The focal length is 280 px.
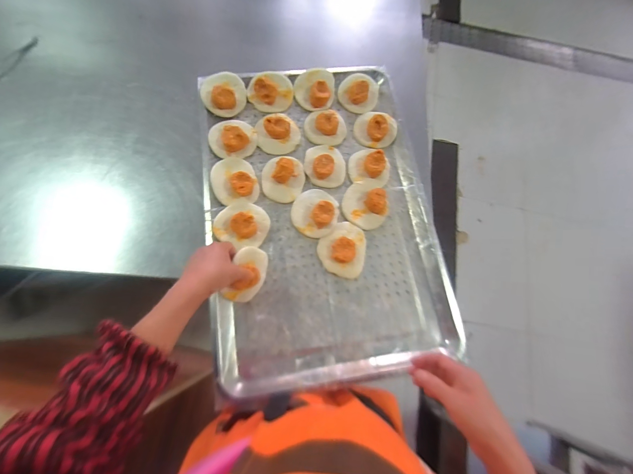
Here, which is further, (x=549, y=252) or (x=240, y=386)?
(x=549, y=252)

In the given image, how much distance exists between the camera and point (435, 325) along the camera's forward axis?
450mm

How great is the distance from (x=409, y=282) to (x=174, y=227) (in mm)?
415

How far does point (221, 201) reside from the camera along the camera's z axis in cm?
49.4

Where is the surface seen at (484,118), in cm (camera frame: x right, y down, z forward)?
(95.5, -67.5, 160.8)

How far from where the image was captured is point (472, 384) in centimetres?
29.9

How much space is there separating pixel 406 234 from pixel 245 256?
27.9 cm

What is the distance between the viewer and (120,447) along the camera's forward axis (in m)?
0.239

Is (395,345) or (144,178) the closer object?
(395,345)

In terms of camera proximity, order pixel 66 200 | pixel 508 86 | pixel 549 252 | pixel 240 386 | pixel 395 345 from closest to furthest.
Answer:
1. pixel 240 386
2. pixel 395 345
3. pixel 66 200
4. pixel 549 252
5. pixel 508 86

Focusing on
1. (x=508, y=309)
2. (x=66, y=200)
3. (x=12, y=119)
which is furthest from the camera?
(x=508, y=309)

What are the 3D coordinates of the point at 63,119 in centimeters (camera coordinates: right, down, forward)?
(-49.8, -23.2, 55.7)

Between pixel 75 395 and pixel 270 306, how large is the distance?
25.4 centimetres

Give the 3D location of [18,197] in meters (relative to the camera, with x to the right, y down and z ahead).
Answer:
(-0.522, -0.070, 0.496)

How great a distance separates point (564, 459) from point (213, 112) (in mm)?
1377

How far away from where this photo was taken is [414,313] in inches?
18.04

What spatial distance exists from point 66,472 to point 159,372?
0.094m

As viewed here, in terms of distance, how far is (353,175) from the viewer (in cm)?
52.9

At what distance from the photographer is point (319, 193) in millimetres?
511

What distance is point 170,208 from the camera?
0.501 metres

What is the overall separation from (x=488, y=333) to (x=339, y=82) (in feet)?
4.118

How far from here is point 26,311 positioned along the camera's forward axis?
0.966 m

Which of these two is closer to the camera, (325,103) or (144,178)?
(144,178)
